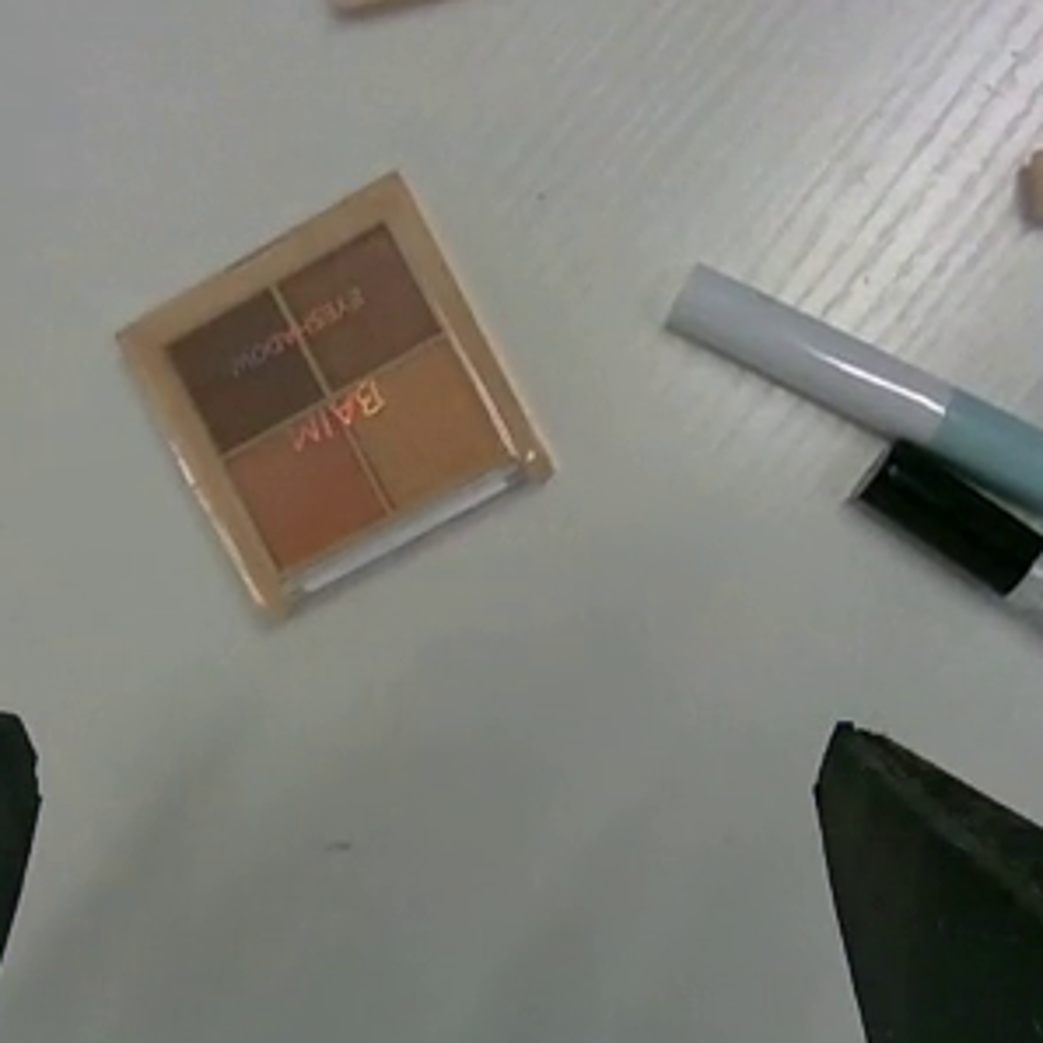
### For a 5 in opening, is the small square palette at (327, 390) narrow enough?
Options: No | Yes
Yes

### So how far away from us is the small square palette at (327, 390) in this picture?
Options: 3.7 in | 5.3 in | 7.7 in | 11.0 in
11.0 in

